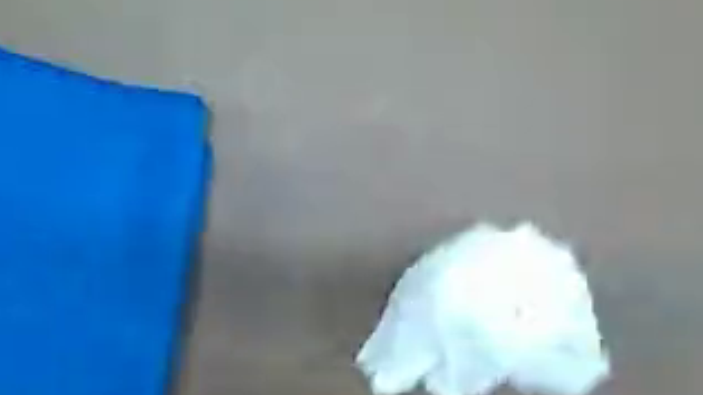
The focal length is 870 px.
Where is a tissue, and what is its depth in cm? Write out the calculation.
Pixel: (494, 309)
Endpoints: (374, 330), (592, 306)
Span in the image = √((592 - 374)² + (330 - 306)²) = 219 px
Real span ≈ 11.4 cm
Distance = focal length × real span / span in the image = 870 × 11.4 / 219 = 45.3 cm
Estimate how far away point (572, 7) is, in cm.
44.7
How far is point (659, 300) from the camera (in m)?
0.476
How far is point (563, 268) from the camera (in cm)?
44.9
